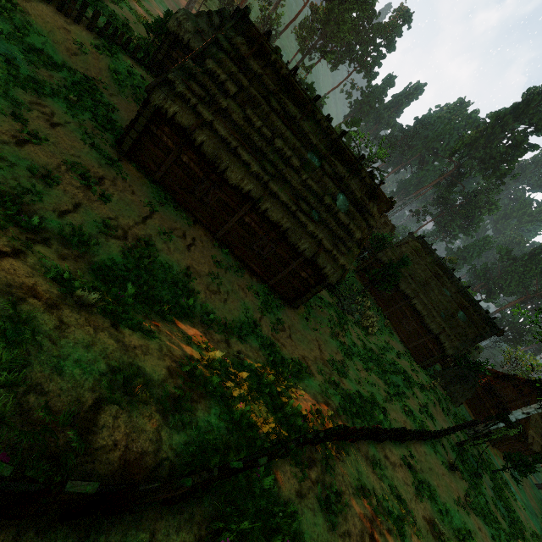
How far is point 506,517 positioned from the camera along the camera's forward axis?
1606 centimetres

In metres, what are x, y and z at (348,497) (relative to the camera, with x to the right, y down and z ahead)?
(2.16, 6.31, 7.55)

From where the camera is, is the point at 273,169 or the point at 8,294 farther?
the point at 273,169

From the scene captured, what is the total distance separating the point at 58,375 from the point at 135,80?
19.2m

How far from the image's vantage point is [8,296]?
372 cm

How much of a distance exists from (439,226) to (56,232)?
8329 centimetres

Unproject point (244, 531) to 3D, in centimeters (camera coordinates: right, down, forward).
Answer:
(-43, 422, 439)

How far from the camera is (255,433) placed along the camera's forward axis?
6141 mm

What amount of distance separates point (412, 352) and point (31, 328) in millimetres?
30534

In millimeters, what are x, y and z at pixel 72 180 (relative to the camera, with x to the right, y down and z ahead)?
(-6904, -3136, 9422)

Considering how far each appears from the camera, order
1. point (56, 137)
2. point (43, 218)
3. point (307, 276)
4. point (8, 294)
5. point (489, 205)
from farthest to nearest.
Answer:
1. point (489, 205)
2. point (307, 276)
3. point (56, 137)
4. point (43, 218)
5. point (8, 294)

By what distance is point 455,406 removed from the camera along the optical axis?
83.8ft

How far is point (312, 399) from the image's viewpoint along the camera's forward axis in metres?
9.90

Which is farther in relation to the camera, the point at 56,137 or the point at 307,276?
the point at 307,276

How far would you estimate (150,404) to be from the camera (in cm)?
441

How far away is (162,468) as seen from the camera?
4.06 metres

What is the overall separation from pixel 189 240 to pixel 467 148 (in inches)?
3231

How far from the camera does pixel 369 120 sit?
7850 cm

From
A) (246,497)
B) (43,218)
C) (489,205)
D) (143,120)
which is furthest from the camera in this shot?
(489,205)

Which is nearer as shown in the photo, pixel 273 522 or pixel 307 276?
pixel 273 522

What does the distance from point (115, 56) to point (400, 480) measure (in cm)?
2513

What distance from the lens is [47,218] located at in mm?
7906

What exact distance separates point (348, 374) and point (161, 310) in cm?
1036
